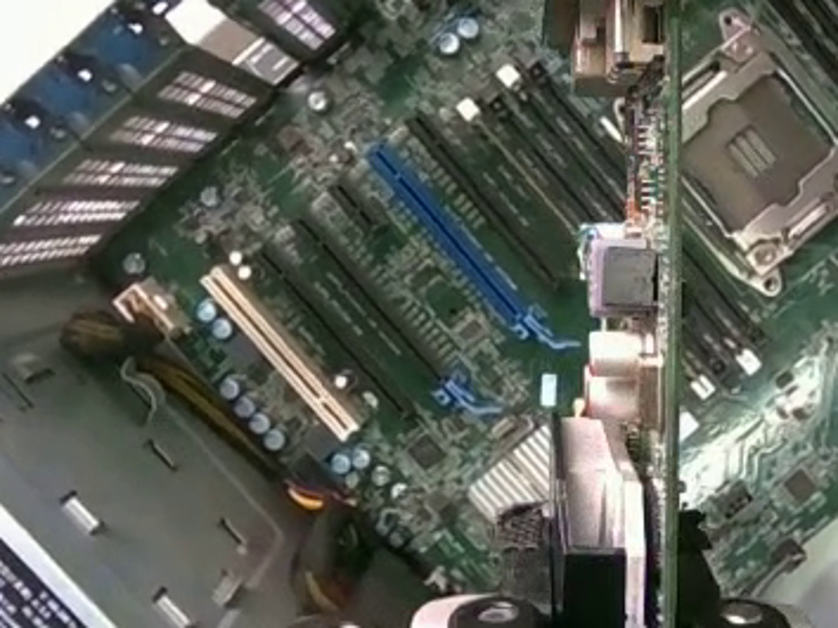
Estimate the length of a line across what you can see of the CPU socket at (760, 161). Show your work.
Physical size ≈ 7.9 cm
Edges: (691, 83), (820, 229)
Size in the image = √((820 − 691)² + (229 − 83)²) = 195 px
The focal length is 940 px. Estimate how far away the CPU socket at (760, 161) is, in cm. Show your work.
Distance from the camera = focal length × physical size ÷ size in the image = 940 × 7.9 ÷ 195 = 38.1 cm
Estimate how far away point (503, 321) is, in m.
0.384
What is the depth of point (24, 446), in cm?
26.7
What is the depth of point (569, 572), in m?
0.119
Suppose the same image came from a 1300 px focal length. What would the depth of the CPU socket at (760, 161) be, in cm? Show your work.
Distance from the camera = focal length × physical size ÷ size in the image = 1300 × 7.9 ÷ 195 = 52.7 cm
